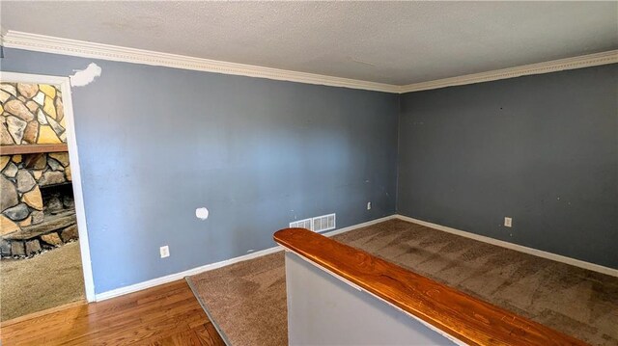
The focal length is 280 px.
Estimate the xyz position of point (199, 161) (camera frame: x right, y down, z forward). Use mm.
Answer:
(-1110, -117, 2852)

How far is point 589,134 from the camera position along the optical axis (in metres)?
2.84

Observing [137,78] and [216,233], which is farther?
[216,233]

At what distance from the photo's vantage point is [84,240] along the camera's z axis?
93.4 inches

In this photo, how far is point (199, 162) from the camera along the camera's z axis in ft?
9.36

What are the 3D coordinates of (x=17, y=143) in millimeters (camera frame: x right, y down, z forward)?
(-3836, -394, 3709)

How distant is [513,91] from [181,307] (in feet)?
13.6

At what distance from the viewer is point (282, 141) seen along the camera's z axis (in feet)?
11.1

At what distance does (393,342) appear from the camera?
0.98 meters

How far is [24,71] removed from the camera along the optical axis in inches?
80.8

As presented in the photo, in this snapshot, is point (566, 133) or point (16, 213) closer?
point (566, 133)

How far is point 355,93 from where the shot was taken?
3.99 metres

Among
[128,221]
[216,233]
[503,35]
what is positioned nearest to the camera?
[503,35]

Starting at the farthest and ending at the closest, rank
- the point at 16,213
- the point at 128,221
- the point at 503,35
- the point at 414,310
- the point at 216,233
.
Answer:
1. the point at 16,213
2. the point at 216,233
3. the point at 128,221
4. the point at 503,35
5. the point at 414,310

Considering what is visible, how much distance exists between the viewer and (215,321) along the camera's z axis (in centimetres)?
218

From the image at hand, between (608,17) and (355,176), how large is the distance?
2.86 meters

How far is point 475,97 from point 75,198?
4.43m

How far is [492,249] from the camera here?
3.44 m

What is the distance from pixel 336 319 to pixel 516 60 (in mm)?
3087

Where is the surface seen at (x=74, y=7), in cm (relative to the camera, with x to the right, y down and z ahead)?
(-132, -94, 159)

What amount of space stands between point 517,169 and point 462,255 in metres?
1.23

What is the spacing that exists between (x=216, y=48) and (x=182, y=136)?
2.97ft

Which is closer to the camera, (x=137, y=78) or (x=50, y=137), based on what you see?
(x=137, y=78)
